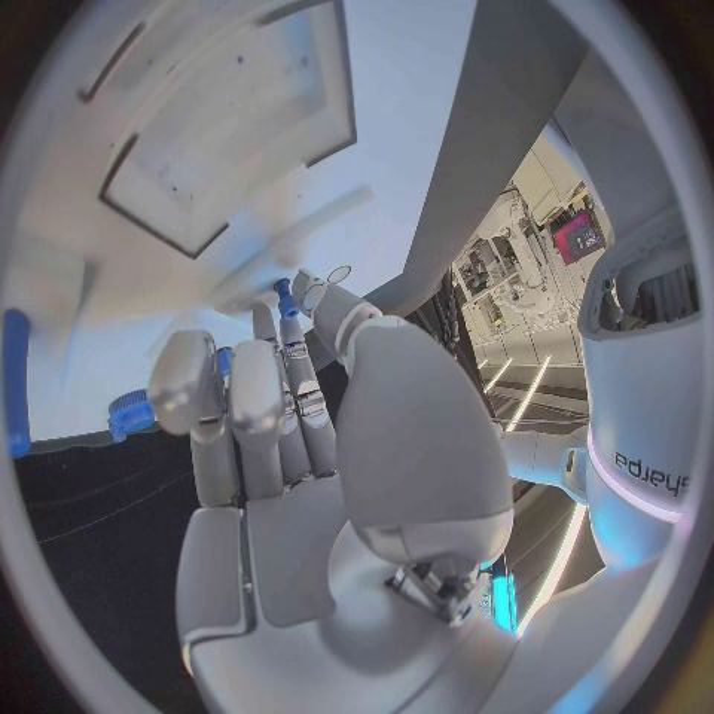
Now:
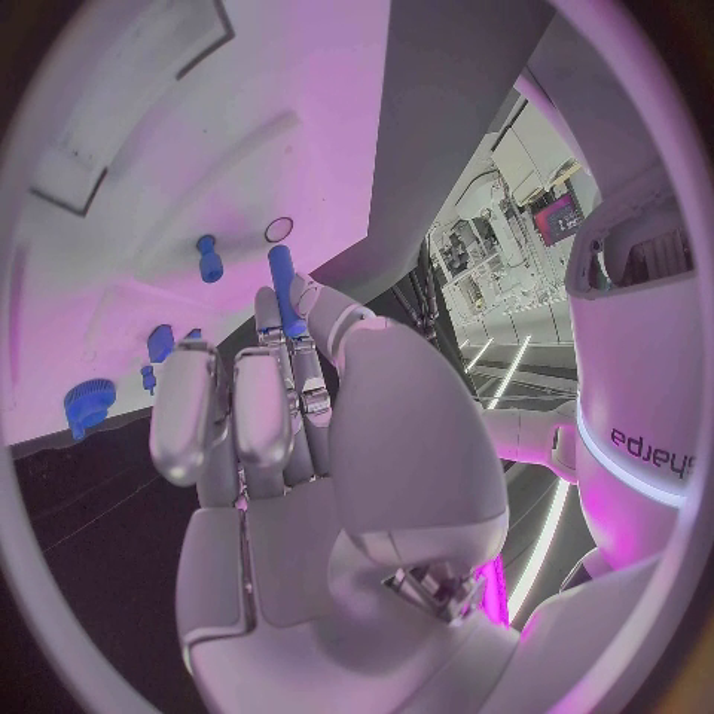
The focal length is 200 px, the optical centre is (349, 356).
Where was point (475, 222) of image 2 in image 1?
[494, 241]
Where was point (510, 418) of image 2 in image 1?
[528, 440]
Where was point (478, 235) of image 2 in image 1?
[497, 254]
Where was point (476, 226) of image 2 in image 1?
[496, 245]
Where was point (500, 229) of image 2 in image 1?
[520, 248]
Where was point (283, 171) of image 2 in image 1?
[351, 232]
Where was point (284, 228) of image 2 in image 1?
[343, 273]
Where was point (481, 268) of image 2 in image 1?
[500, 287]
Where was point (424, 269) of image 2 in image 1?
[447, 293]
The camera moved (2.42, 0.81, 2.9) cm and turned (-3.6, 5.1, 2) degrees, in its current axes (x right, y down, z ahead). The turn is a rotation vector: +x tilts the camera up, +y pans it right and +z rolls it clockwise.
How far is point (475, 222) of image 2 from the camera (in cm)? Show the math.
Same point in image 1: (494, 241)
Lens distortion: too large to triangulate
Estimated depth: about 242.4 cm
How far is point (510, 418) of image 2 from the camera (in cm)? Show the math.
Same point in image 1: (528, 440)
Lens distortion: too large to triangulate
Estimated depth: about 34.1 cm
